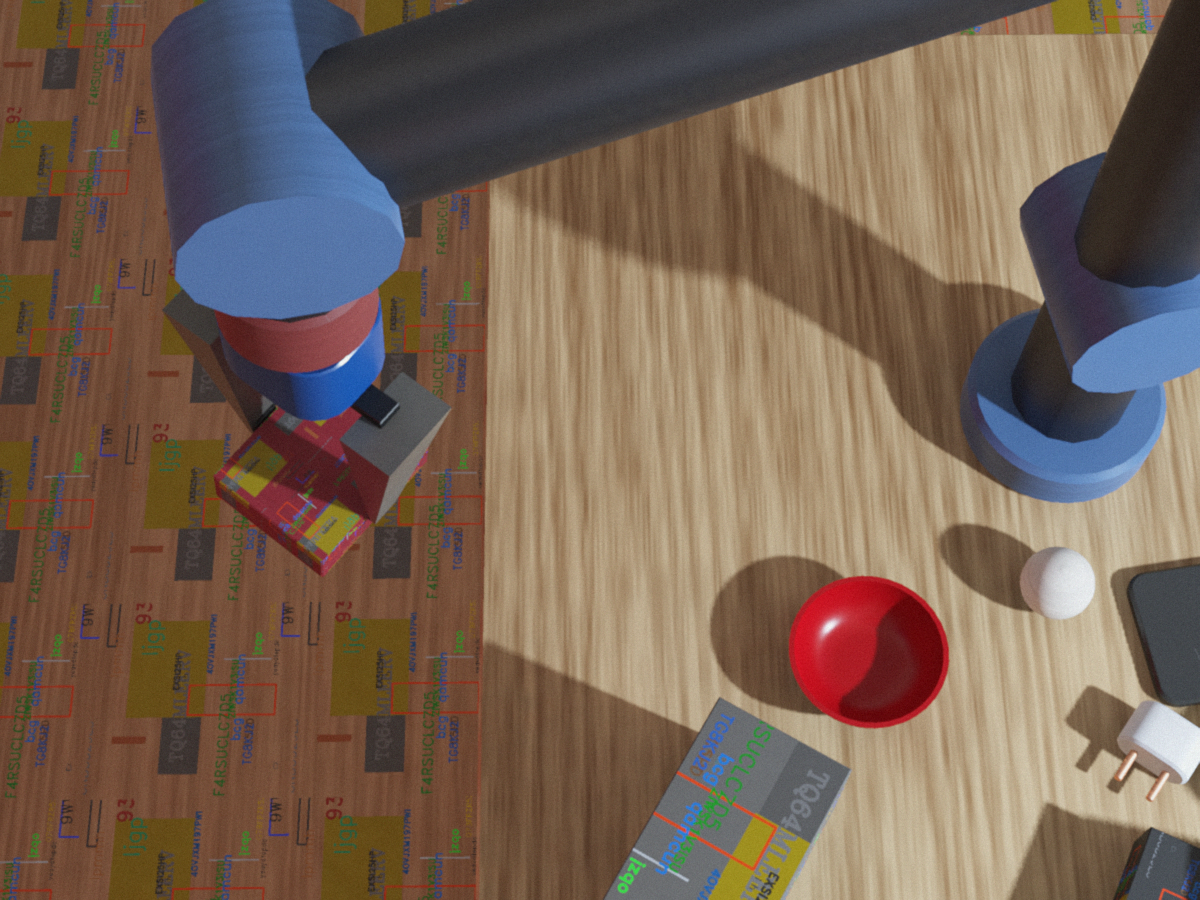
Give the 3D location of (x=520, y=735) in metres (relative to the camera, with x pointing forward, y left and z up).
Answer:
(1.036, 0.043, -0.154)

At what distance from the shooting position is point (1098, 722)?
104.0 centimetres

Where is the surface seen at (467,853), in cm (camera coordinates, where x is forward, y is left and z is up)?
(164.1, 11.3, -34.4)

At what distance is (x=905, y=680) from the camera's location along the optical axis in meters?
1.044

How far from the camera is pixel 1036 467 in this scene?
41.93 inches

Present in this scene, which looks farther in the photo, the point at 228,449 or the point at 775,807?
the point at 228,449

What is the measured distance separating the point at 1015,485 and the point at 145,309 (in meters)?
1.038

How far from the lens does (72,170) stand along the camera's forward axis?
192.8 cm

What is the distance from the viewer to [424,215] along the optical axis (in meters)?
1.906

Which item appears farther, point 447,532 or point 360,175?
point 447,532

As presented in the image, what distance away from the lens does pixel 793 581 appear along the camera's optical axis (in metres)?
1.073

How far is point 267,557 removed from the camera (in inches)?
69.06

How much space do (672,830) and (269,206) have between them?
1.336ft

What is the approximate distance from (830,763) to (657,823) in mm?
91

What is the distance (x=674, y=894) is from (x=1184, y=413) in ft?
1.405

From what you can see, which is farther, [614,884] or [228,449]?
[228,449]

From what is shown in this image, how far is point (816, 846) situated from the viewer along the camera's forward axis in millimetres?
1011
